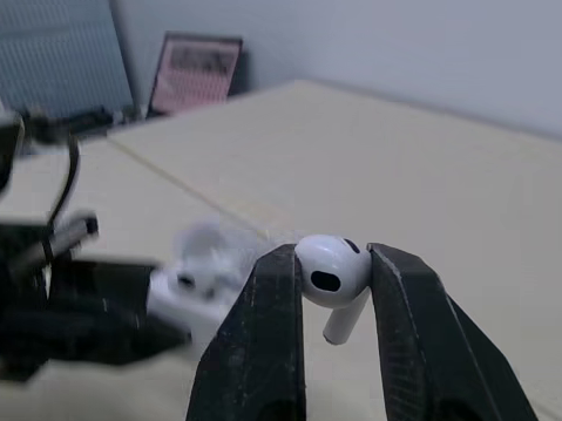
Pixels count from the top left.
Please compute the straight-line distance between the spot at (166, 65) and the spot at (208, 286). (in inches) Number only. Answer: 44.4
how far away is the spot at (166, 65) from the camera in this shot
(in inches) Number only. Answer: 46.9
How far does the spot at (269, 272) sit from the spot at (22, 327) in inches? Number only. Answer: 5.2
